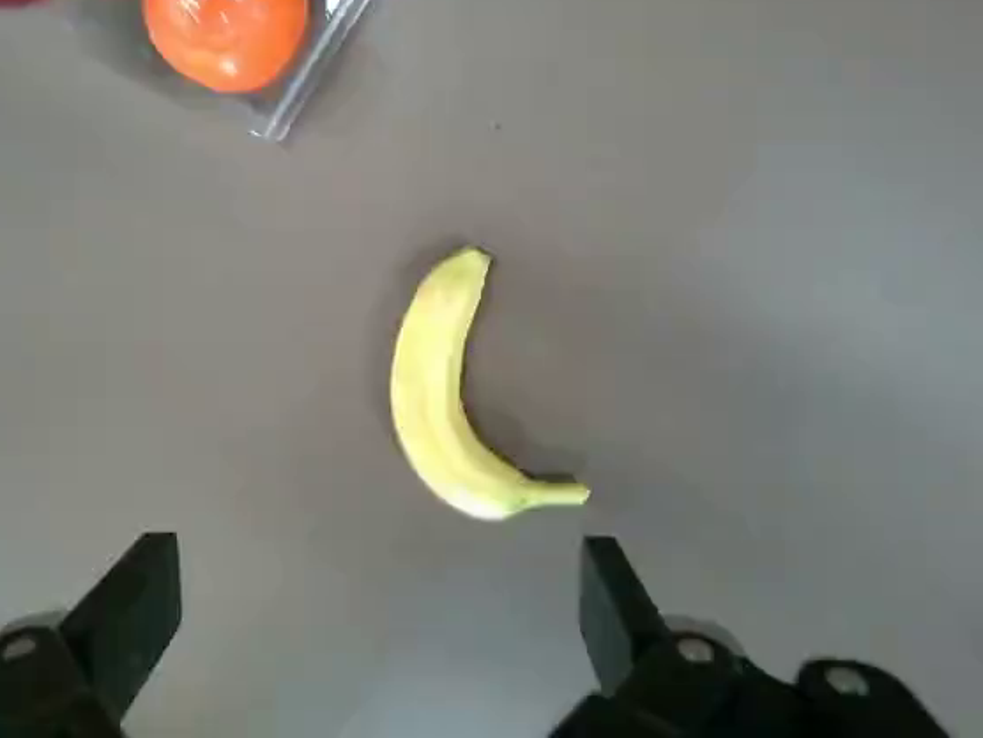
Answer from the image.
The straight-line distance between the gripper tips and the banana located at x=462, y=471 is 26.3 centimeters.
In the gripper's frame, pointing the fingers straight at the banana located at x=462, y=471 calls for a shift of 2.9 centimeters to the right and 7.1 centimeters down.
